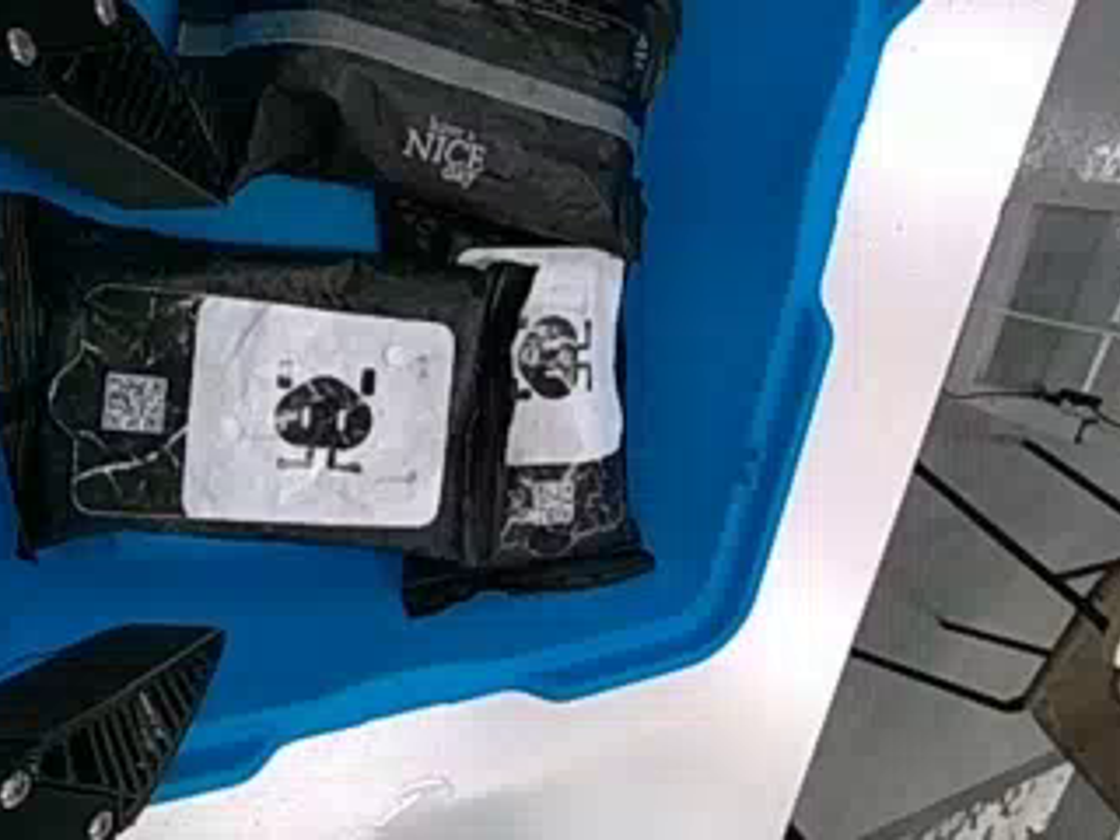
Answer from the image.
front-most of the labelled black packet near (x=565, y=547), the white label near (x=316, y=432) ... white label
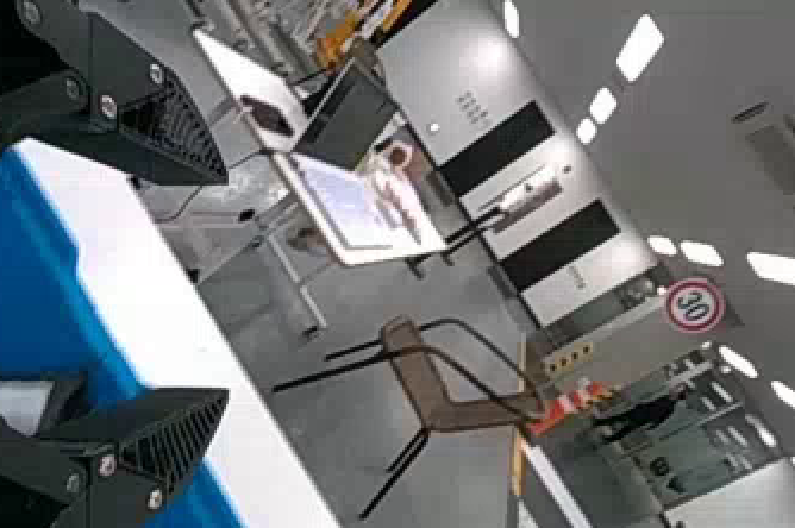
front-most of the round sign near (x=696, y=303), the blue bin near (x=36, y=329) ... blue bin
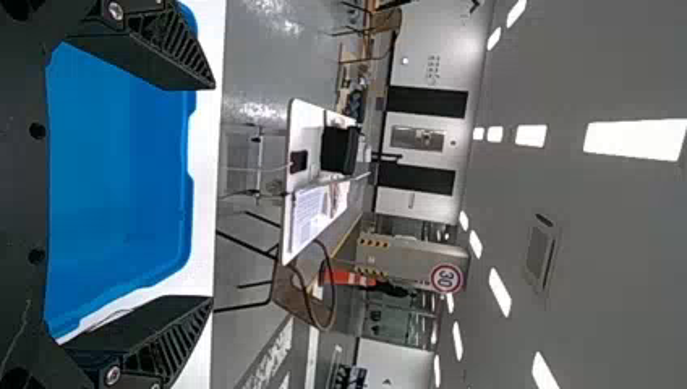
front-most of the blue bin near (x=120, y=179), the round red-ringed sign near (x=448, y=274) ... blue bin
